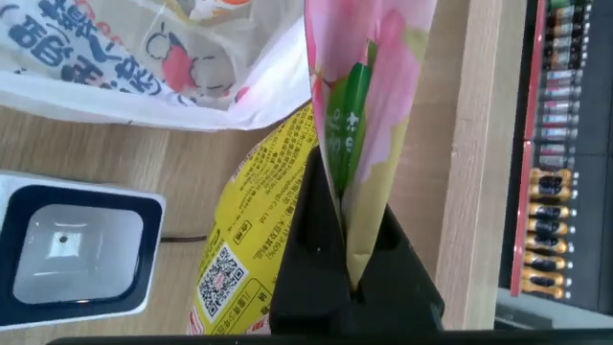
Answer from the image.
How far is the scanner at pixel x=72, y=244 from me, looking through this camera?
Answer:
21.6 centimetres.
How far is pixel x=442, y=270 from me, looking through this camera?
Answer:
25.1 centimetres.
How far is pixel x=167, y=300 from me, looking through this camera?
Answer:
33.8 centimetres.
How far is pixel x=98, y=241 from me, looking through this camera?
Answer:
22.7 centimetres.
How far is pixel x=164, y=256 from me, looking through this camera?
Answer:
33.0 centimetres.
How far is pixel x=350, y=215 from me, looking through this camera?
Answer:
6.9 centimetres.
